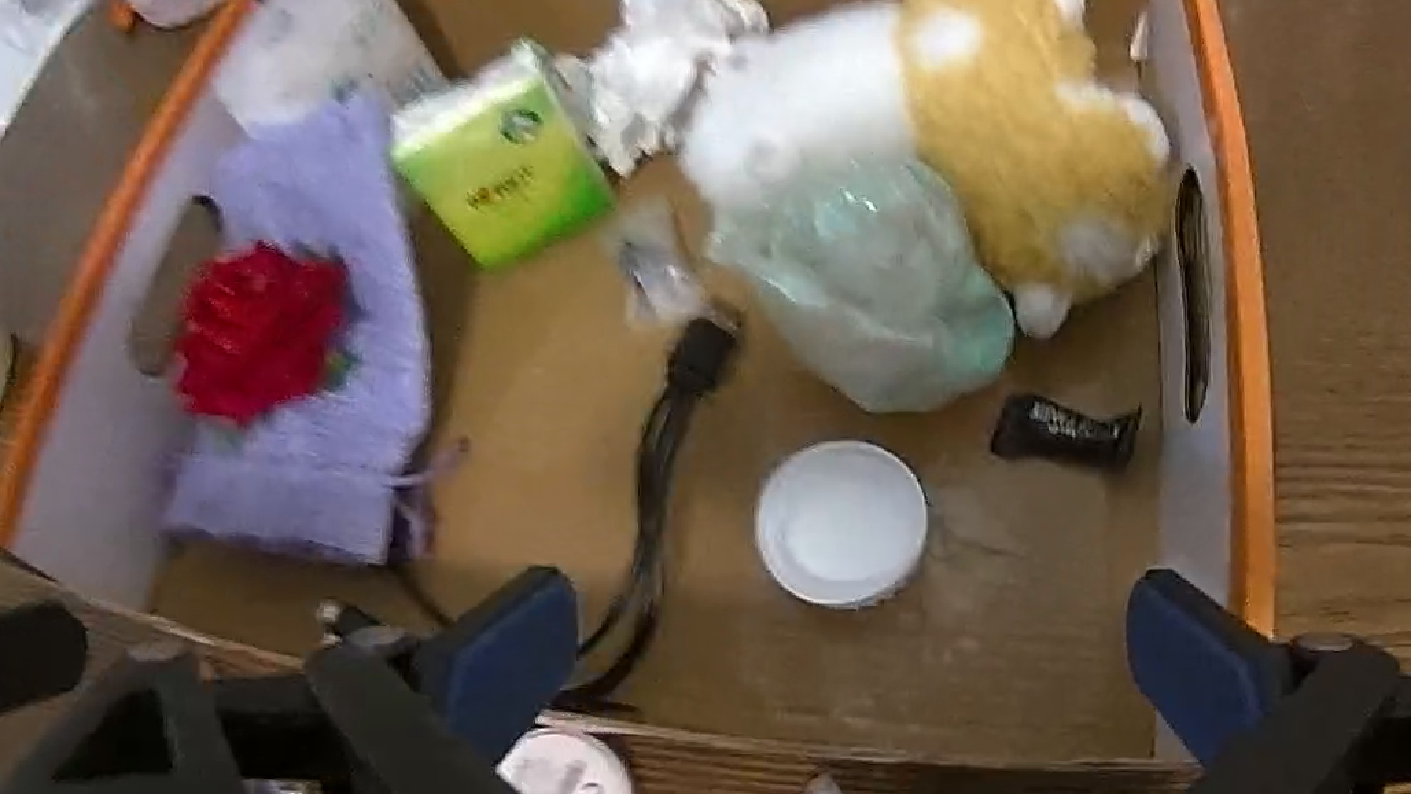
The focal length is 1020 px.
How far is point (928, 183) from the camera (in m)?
0.247
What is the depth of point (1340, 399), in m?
0.253
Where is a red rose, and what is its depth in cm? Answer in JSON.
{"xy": [260, 316], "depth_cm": 25.6}
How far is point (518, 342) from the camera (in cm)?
29.7
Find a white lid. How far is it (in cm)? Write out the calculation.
Position in the image: (839, 521)
Opposite edges: (755, 524), (925, 524)
Size in the image = 925 - 755 = 170 px
Real size: about 4.1 cm
Depth = focal length * real size / size in the image = 1020 * 4.1 / 170 = 24.6 cm
